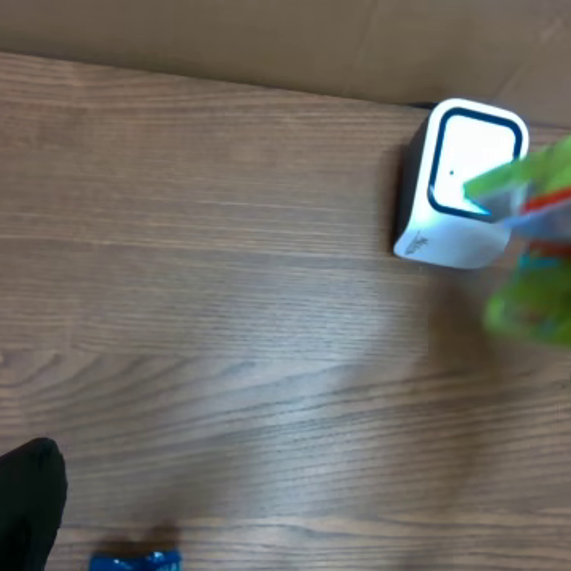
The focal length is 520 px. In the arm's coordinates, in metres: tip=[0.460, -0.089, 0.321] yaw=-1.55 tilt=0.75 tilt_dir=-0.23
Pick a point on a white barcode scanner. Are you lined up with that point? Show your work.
White barcode scanner: pixel (470, 140)
Going straight down, the gripper lands at: (228, 436)
Offset right in the picture ≈ 0.173 m
Offset up in the picture ≈ 0.232 m
Picture right, in the arm's axes = (cos(yaw), sin(yaw)) = (cos(-1.55), sin(-1.55)) = (0.021, -1.000)
Picture up, in the arm's axes = (-sin(yaw), cos(yaw)) = (1.000, 0.021)
Move = offset right × picture right + offset up × picture up = 0.173 × (0.021, -1.000) + 0.232 × (1.000, 0.021) = (0.236, -0.168) m
Goal = tip + move = (0.460, -0.089) + (0.236, -0.168) = (0.696, -0.257) m
Length of the move = √(0.236² + (-0.168)²) = 0.290 m
Lined up (within 0.02 m)? 0.290 ≥ 0.02, so no
